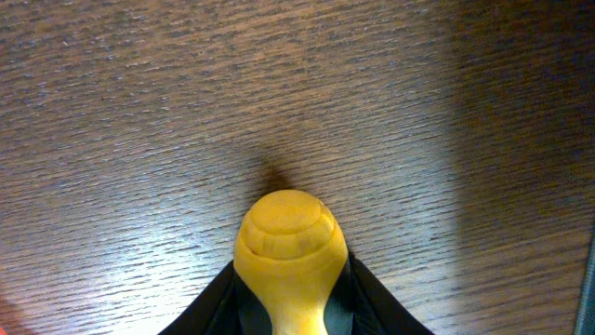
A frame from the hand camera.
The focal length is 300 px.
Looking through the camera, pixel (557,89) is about 7.5 centimetres away.
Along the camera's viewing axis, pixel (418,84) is 7.5 centimetres out.
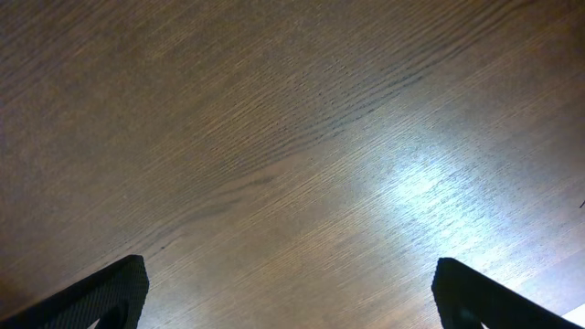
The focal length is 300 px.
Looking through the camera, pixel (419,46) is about 24.6 centimetres away.
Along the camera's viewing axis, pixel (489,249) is 32.6 centimetres out.
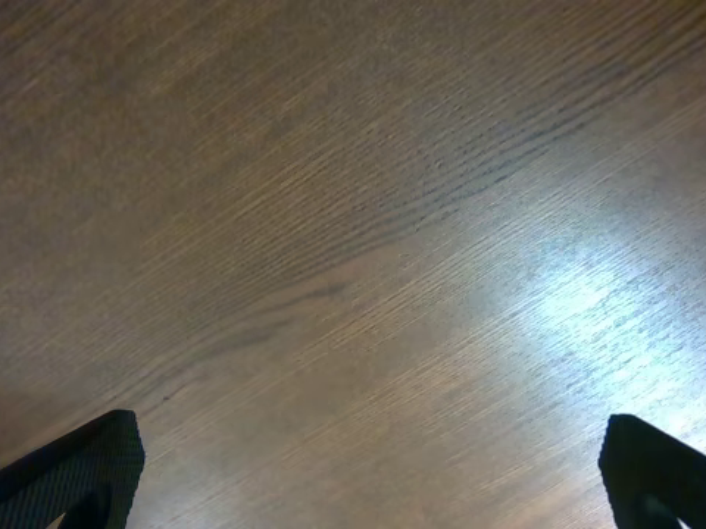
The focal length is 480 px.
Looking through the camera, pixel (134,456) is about 9.5 centimetres away.
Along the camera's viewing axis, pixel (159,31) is 22.2 centimetres out.
